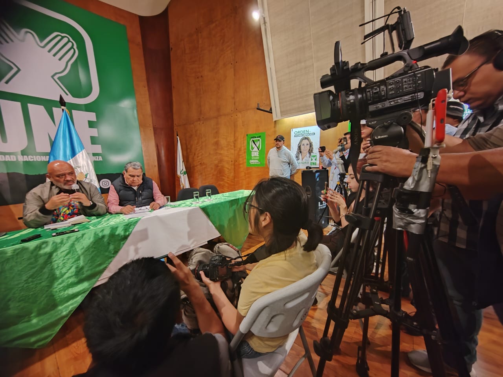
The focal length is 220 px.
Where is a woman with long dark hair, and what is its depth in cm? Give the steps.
Position in the image: (281, 249)
Edges: (240, 355), (294, 182)
Size in the image = sqrt((294 - 240)**2 + (355 - 182)**2) = 181 px
Actual size ~ 77.2 cm
Distance from the camera = focal length * actual size / size in the image = 220 * 77.2 / 181 = 93.8 cm
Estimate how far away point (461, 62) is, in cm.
105.7
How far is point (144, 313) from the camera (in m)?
0.655
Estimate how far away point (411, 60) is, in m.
0.909
